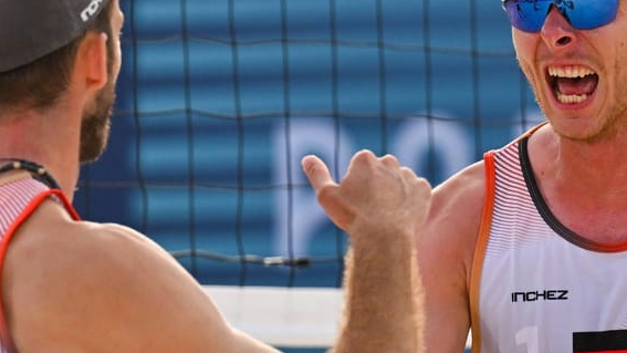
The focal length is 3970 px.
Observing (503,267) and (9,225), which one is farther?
(503,267)

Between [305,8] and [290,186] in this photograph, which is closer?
[290,186]

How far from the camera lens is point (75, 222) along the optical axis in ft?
20.9

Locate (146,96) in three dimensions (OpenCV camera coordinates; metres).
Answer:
(-0.76, -0.36, 17.98)

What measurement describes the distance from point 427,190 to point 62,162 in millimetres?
643

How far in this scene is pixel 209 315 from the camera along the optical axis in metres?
6.34

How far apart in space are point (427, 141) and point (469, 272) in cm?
922

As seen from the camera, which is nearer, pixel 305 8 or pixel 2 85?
pixel 2 85

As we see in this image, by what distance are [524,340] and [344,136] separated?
966 cm

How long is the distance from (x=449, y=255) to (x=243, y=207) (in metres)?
9.36

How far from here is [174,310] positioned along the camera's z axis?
6.27 m

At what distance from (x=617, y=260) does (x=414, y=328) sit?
63.1 inches

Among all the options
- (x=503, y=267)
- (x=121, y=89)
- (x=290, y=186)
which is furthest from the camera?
(x=121, y=89)

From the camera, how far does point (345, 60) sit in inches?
710

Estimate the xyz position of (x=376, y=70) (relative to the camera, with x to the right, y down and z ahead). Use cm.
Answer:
(29, -48, 1804)

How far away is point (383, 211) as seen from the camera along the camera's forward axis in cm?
675

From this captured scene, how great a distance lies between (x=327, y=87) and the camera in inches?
717

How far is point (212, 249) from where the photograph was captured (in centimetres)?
1785

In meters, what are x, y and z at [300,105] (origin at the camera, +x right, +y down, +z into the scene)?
(-0.06, -0.32, 18.20)

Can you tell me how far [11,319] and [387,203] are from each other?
32.8 inches

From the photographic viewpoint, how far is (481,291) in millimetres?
8328

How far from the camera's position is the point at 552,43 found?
27.1 feet

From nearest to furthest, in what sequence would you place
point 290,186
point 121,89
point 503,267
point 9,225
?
1. point 9,225
2. point 503,267
3. point 290,186
4. point 121,89
